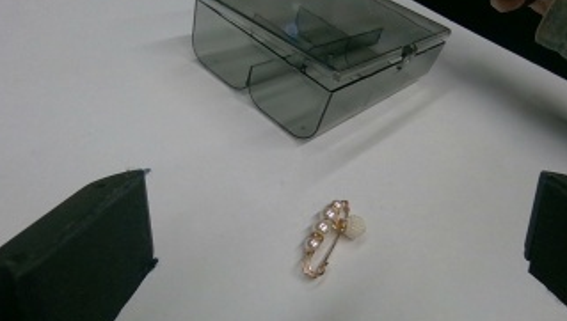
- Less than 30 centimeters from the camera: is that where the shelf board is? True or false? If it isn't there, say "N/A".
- N/A
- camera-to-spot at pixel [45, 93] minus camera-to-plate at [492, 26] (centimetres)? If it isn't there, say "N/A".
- N/A
- Estimate the camera's range to the spot at pixel [347, 107]. [centimetres]
- 26.4 centimeters
- camera to the spot at pixel [324, 117] distance pls
[centimetres]
- 24.3 centimeters
- What's the spatial distance between the spot at pixel [139, 27] and the small gold brooch at [329, 236] (centimetres)? If it isn't there, say "N/A".
- 22.7 centimeters
